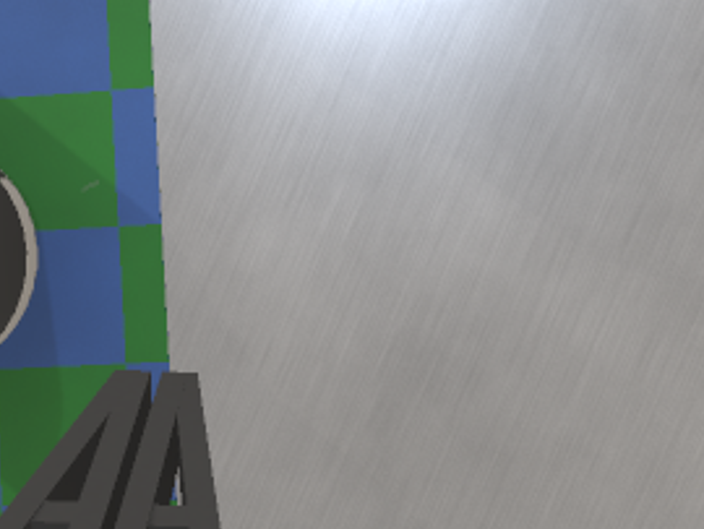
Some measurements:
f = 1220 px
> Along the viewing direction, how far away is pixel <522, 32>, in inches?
12.8 in
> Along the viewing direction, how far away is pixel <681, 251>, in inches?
12.7 in
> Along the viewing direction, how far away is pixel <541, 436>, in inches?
13.1 in
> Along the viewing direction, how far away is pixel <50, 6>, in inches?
13.4 in
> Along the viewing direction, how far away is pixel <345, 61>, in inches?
13.0 in
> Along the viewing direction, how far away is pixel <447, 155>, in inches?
13.0 in
